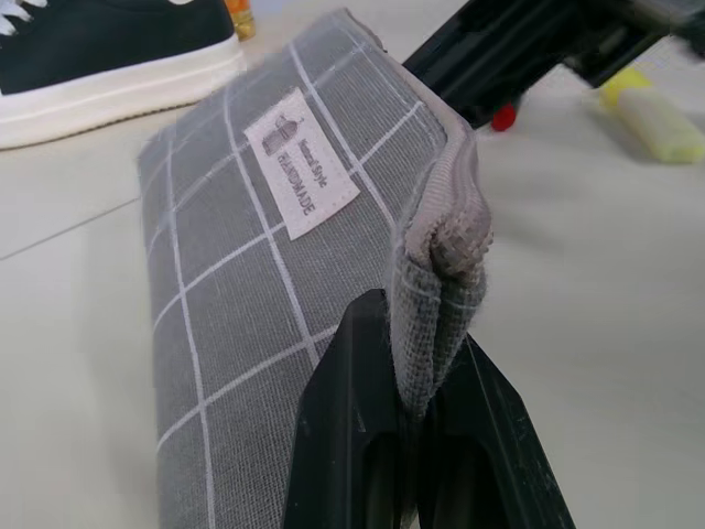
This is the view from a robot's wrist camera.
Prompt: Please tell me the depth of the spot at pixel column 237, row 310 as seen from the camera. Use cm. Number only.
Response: 12.9

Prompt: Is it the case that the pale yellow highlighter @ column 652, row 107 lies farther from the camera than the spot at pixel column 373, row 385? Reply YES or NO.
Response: YES

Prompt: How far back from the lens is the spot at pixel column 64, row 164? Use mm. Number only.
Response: 299

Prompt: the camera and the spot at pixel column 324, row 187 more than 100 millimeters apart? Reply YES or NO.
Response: YES

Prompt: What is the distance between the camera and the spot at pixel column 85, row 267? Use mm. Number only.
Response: 211

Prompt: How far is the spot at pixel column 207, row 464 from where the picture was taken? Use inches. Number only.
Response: 4.3

